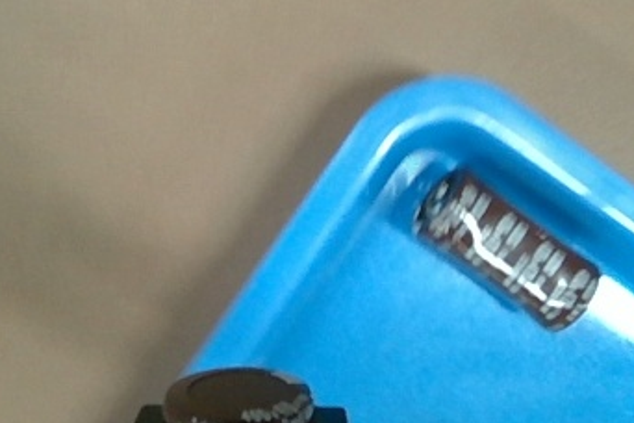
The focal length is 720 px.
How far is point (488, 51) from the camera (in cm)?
26.0
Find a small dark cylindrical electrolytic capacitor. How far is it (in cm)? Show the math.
Position in the image: (462, 216)
Edge pixels: (429, 193), (587, 307)
Span in the image = √((587 - 429)² + (307 - 193)²) = 195 px
Physical span ≈ 6.5 cm
Distance from the camera = focal length · physical span / span in the image = 720 · 6.5 / 195 = 24.0 cm
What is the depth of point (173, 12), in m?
0.252
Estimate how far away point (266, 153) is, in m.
0.259
